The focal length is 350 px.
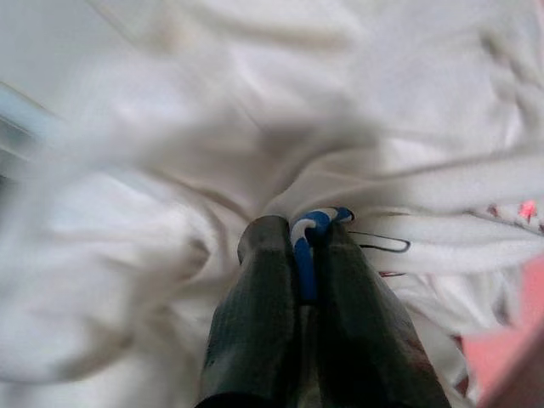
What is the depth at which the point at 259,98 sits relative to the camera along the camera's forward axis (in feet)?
0.42

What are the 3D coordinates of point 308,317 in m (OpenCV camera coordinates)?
(0.007, 0.023, 0.068)

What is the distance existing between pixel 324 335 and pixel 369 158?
0.07 metres

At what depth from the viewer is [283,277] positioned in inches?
2.61

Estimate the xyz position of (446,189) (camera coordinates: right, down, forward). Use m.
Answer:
(0.056, -0.003, 0.109)

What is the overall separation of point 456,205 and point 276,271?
0.240 ft

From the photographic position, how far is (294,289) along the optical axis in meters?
0.07

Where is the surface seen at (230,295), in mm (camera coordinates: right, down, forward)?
(-8, 19, 67)

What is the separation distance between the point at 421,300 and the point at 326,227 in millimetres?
62

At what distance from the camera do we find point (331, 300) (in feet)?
0.21

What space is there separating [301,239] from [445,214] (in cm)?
5.9

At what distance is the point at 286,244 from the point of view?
2.98 inches

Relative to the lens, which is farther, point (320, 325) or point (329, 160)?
point (329, 160)

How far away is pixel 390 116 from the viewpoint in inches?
4.84

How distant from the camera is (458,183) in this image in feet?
0.36

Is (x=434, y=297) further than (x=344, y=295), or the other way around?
(x=434, y=297)

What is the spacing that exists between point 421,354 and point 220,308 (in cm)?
3.7

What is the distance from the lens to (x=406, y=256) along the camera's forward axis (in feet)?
0.36

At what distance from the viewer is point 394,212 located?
10.9 centimetres

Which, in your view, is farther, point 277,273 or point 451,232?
point 451,232

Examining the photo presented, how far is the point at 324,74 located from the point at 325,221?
68 millimetres
